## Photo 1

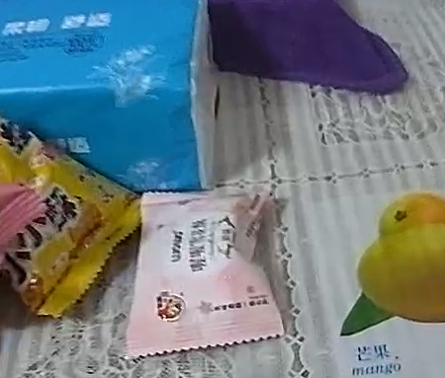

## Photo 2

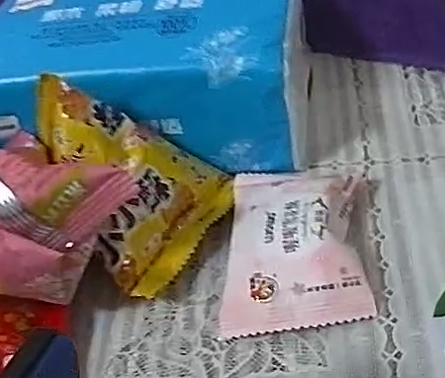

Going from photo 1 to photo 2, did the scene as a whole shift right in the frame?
yes
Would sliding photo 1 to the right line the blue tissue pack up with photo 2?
yes
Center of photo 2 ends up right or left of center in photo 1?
left
